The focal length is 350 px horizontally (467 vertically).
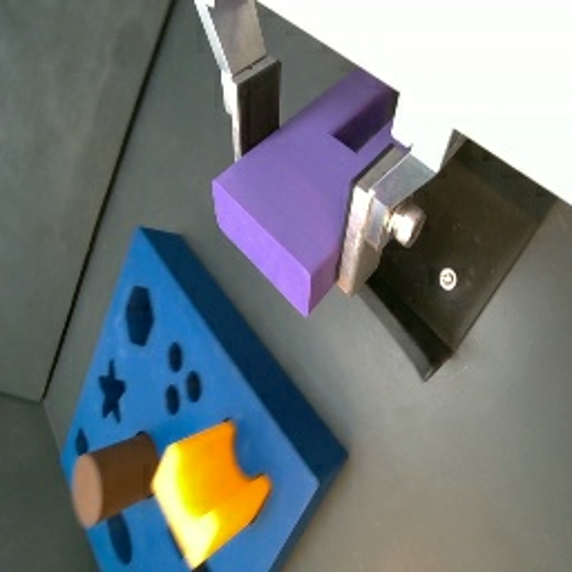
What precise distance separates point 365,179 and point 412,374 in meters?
0.154

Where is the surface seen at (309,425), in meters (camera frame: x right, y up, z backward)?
(0.022, -0.074, -0.250)

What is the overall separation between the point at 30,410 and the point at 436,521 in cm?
53.6

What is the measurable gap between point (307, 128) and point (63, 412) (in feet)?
1.575

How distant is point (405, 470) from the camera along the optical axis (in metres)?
0.233

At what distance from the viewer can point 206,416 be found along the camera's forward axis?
0.265 m

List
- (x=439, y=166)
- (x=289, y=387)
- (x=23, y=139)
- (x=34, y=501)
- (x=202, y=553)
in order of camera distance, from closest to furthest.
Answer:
(x=439, y=166) < (x=202, y=553) < (x=289, y=387) < (x=23, y=139) < (x=34, y=501)

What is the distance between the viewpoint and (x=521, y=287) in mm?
200

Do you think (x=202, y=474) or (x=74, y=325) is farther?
(x=74, y=325)

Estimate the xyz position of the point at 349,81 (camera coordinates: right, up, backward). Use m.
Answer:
(0.037, 0.082, -0.185)

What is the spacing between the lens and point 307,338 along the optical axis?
275 millimetres

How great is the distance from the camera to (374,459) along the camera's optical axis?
244 mm

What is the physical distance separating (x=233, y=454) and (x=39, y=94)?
0.359 m

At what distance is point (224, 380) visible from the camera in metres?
0.256

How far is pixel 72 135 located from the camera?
39.4 cm

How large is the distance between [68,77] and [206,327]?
28.1 centimetres

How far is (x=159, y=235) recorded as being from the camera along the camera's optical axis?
32.9cm

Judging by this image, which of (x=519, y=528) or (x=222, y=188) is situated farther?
(x=519, y=528)

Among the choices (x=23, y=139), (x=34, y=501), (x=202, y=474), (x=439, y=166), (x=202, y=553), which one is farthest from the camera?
(x=34, y=501)

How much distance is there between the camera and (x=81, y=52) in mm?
367

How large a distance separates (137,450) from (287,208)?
22.6 centimetres

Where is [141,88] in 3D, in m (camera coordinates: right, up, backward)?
(-0.158, 0.172, -0.398)

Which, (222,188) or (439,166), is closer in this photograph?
(439,166)
